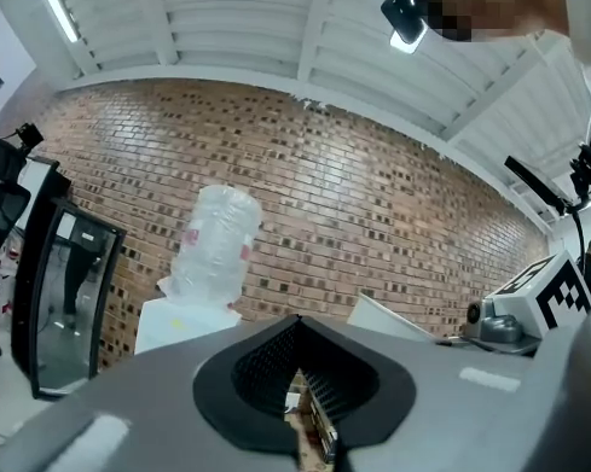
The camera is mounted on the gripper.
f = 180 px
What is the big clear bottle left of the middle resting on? A white water dispenser
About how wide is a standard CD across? About 12 cm
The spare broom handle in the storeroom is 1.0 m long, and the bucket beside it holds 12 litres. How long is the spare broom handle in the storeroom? The spare broom handle is 1.0 m long.
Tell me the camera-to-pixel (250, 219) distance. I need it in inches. 25.4 inches
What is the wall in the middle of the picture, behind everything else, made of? Brick
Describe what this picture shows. A tilted wide-angle view past a black gripper shows a room with a brick wall, a white beamed ceiling, a large plastic-wrapped water bottle and a glass-fronted cabinet or door on the left.
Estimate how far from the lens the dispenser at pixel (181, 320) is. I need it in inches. 17.7 inches
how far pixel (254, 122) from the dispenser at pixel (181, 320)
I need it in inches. 48.3 inches
